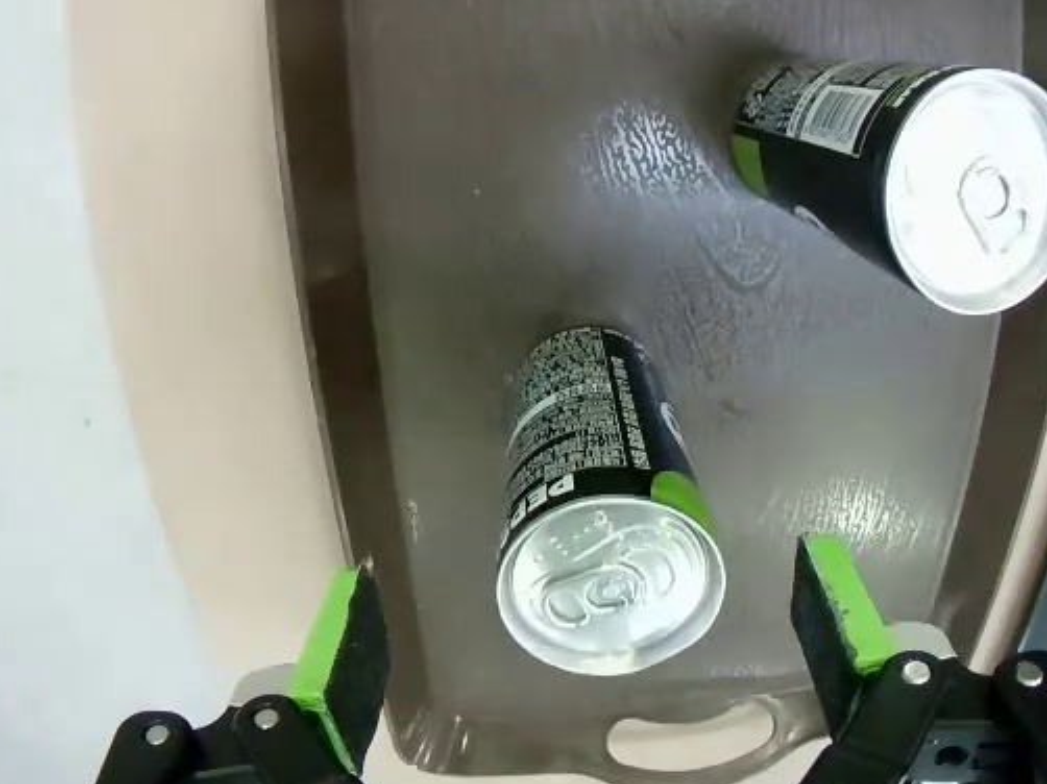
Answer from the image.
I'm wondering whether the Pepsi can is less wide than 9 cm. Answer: yep
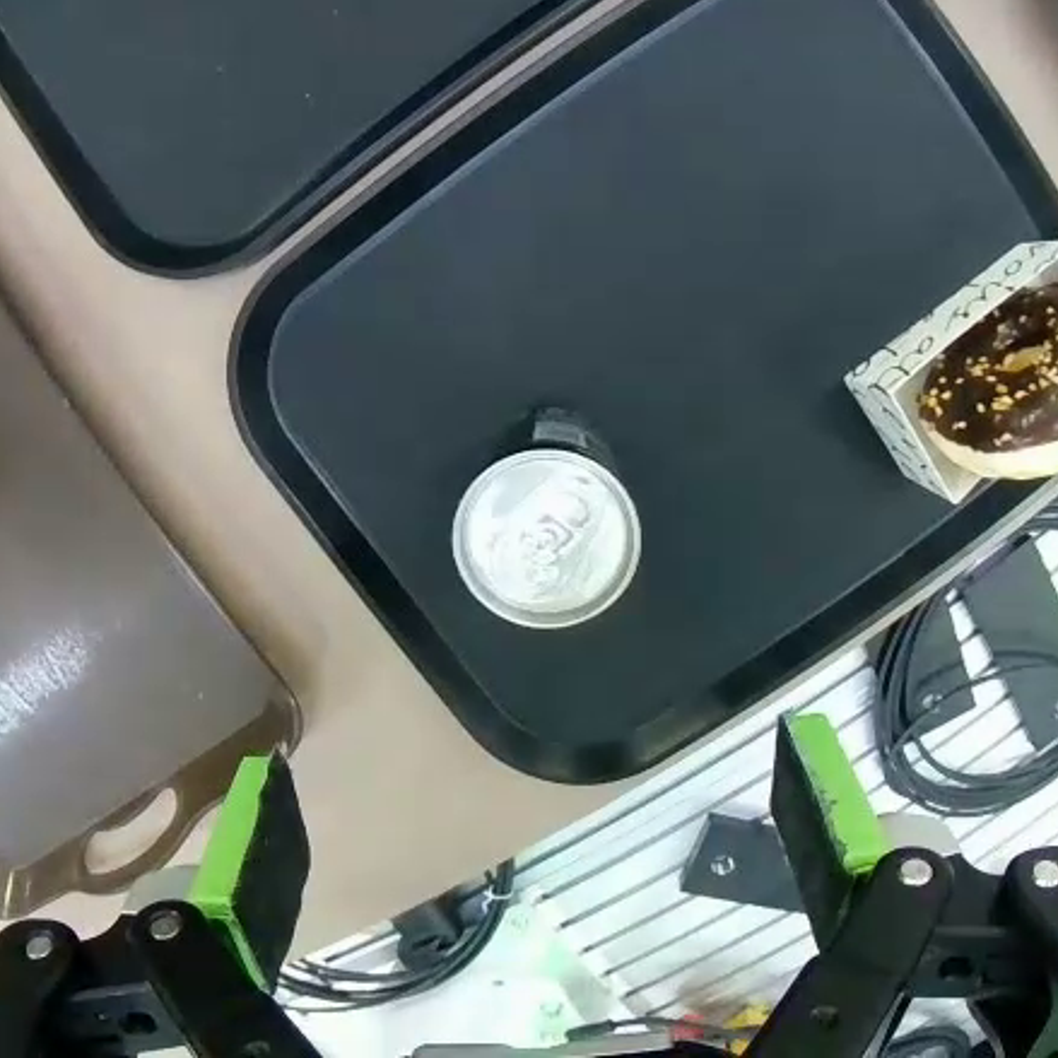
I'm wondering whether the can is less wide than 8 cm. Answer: yep
